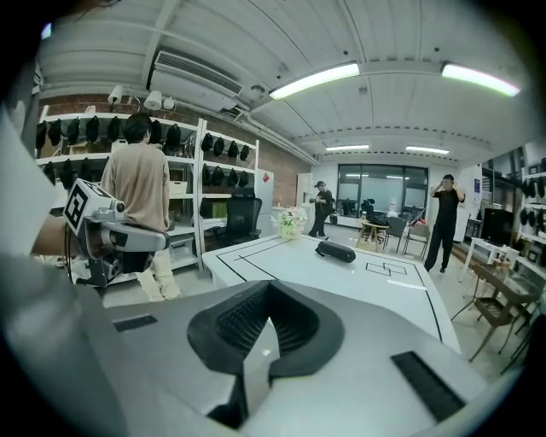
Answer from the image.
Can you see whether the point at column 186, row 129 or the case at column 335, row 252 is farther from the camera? The point at column 186, row 129.
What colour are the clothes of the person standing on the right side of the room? Black
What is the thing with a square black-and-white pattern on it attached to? A grey mechanical device, like a hand-held gripper
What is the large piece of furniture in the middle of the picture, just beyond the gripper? It is a table with a white top and dark lines on it.
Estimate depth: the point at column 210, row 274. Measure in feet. About 5.0 feet.
